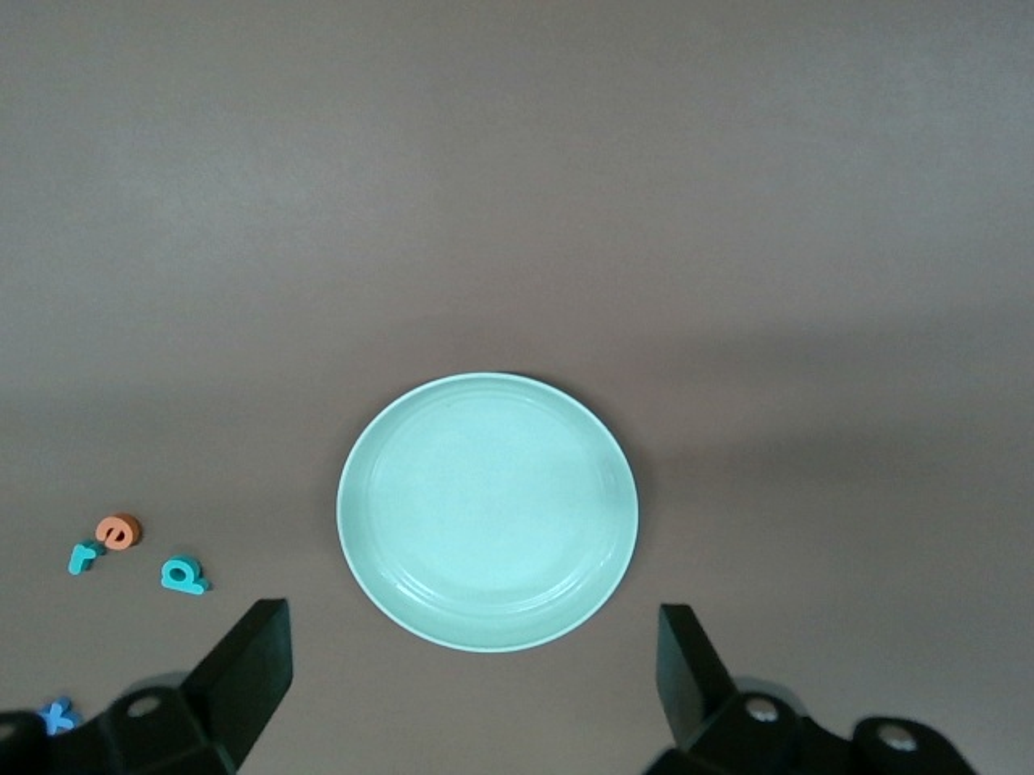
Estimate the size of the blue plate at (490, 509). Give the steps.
True size ≈ 19.8 cm
Edge pixels: (338, 512), (637, 512)
Size in pixels = 637 - 338 = 299 px
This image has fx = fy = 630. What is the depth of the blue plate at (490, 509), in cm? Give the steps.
Depth = focal length × true size / size in pixels = 630 × 19.8 / 299 = 41.7 cm
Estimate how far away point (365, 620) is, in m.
0.460
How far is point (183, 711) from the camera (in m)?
0.107
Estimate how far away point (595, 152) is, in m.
0.384
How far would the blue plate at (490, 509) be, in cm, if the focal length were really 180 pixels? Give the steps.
Depth = focal length × true size / size in pixels = 180 × 19.8 / 299 = 11.9 cm
